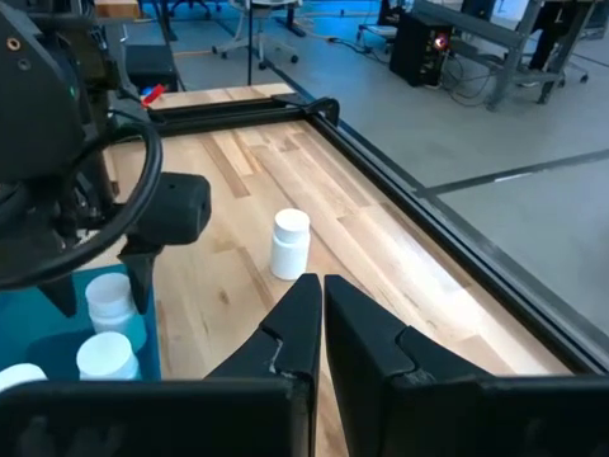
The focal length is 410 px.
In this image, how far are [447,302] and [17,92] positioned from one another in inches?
16.48

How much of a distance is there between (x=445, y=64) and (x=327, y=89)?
1.139 m

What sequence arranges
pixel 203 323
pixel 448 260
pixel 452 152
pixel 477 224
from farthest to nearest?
pixel 452 152 > pixel 477 224 > pixel 448 260 > pixel 203 323

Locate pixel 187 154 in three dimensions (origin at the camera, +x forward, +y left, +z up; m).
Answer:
(0.642, 0.185, 0.117)

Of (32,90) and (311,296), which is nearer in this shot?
(311,296)

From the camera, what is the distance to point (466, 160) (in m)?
2.572

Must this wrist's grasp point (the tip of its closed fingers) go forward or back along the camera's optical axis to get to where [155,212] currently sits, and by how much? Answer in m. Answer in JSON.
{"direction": "forward", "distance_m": 0.161}

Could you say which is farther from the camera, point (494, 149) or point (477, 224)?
point (494, 149)

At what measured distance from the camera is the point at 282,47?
12.753 ft

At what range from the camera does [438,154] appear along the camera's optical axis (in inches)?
102.25

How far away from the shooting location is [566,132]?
3.048m

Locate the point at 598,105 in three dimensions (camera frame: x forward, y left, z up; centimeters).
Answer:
(352.9, -247.2, 103.1)

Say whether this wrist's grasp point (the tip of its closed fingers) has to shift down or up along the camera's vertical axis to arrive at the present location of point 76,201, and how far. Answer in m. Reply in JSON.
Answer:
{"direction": "up", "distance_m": 0.034}

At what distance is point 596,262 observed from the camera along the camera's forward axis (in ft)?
6.341

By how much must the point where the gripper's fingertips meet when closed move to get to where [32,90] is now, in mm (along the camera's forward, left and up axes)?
(68, 128, 79)

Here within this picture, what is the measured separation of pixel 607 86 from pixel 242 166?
4598 mm

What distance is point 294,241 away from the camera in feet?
1.393

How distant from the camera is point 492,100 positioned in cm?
323.1

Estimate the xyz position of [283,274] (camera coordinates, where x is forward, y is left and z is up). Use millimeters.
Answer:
(453, 23, -50)

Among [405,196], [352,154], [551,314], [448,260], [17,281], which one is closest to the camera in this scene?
[17,281]

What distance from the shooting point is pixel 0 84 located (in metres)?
0.172

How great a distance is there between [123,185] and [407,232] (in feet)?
1.277

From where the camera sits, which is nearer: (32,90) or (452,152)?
(32,90)

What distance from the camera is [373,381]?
6.5 cm

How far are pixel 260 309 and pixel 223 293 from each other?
4.4cm

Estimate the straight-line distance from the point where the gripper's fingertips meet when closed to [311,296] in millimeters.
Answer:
20

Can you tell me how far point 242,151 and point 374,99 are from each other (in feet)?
9.033
